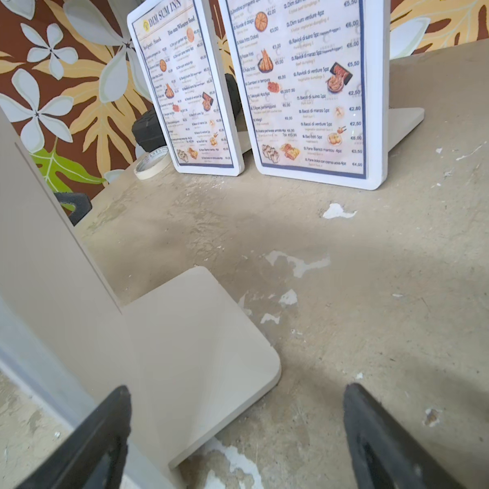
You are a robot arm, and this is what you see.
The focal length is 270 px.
* **offset to the menu located at [296, 38], gripper frame:** Right: 51 mm; up: 132 mm; forward: 232 mm
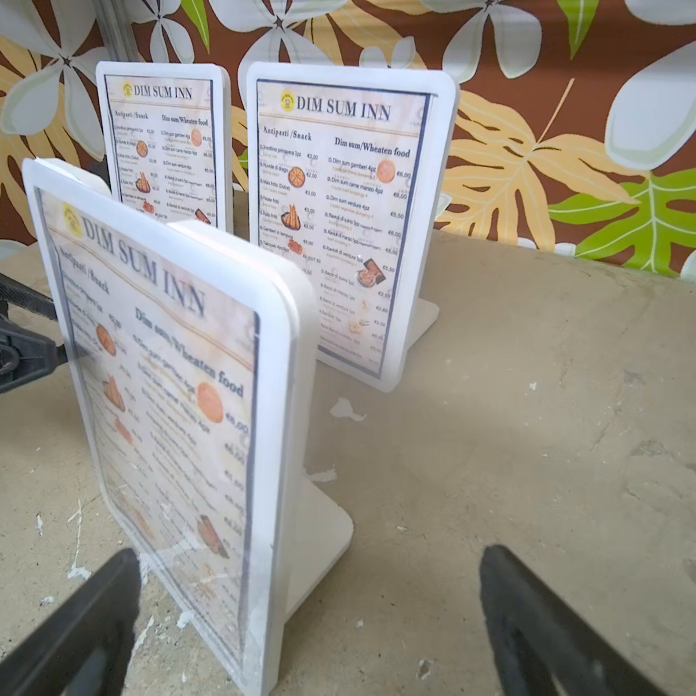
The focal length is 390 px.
* **offset to the menu located at [339, 138], gripper frame:** Right: 19 mm; up: 87 mm; forward: 250 mm
